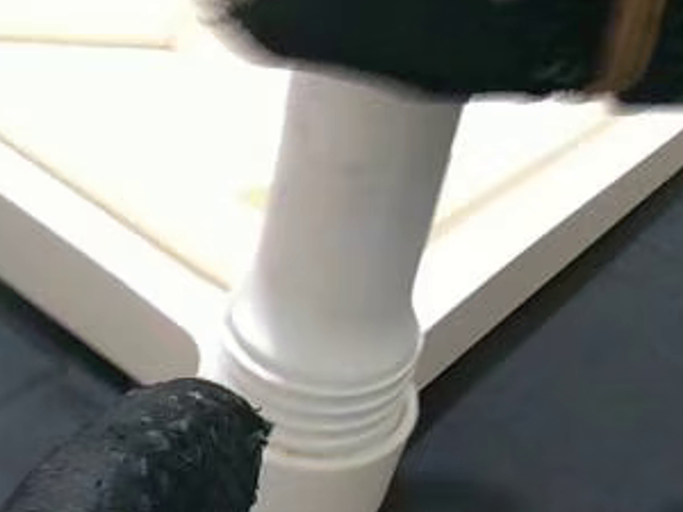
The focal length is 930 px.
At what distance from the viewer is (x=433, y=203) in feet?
0.647

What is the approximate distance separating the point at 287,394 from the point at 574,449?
114 millimetres

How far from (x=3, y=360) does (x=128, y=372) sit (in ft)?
0.111

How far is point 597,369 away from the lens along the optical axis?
0.319 meters

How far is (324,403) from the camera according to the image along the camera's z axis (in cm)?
21.2

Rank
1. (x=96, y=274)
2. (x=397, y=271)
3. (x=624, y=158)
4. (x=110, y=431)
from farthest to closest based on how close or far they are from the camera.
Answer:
(x=624, y=158) → (x=96, y=274) → (x=397, y=271) → (x=110, y=431)

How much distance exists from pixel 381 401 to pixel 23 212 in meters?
0.133

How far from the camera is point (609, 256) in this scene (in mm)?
385

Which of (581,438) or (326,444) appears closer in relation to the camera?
(326,444)

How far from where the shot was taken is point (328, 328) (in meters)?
0.207

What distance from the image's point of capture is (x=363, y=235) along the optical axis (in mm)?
192

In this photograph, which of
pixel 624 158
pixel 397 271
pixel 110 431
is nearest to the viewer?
pixel 110 431

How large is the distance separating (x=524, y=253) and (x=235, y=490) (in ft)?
0.796

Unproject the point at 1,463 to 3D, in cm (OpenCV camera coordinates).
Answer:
(-8.5, 5.3, 24.5)

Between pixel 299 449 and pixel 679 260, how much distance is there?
24.0 centimetres

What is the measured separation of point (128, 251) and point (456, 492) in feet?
0.386

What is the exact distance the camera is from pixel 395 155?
179 mm

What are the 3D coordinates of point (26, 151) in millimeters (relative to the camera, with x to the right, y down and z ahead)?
(-102, -34, 325)

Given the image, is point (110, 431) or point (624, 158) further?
point (624, 158)

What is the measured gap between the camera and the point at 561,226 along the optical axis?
1.126ft

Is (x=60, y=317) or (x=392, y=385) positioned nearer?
(x=392, y=385)

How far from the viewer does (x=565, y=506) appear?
0.857ft

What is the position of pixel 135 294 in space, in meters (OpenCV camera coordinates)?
(-0.057, 0.011, 0.269)
